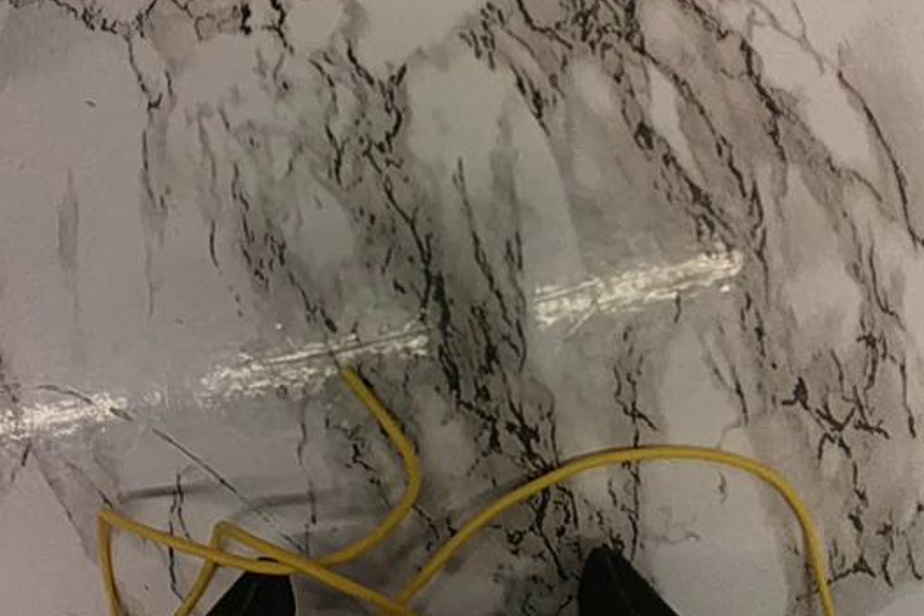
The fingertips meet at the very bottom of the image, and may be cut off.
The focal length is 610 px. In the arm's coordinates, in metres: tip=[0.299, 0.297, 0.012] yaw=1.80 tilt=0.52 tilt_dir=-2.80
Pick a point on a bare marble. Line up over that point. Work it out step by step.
Bare marble: at (611, 156)
Going straight down, the gripper lands at: (439, 580)
Offset right in the picture ≈ 0.030 m
Offset up in the picture ≈ 0.073 m
Picture right, in the arm's axes = (cos(yaw), sin(yaw)) = (cos(1.80), sin(1.80)) = (-0.227, 0.974)
Picture up, in the arm's axes = (-sin(yaw), cos(yaw)) = (-0.974, -0.227)
Move = offset right × picture right + offset up × picture up = 0.030 × (-0.227, 0.974) + 0.073 × (-0.974, -0.227) = (-0.078, 0.013) m
Target = tip + move = (0.299, 0.297) + (-0.078, 0.013) = (0.221, 0.310) m
Length of the move = √((-0.078)² + 0.013²) = 0.079 m
Lined up already (within 0.02 m)? 0.079 ≥ 0.02, so no
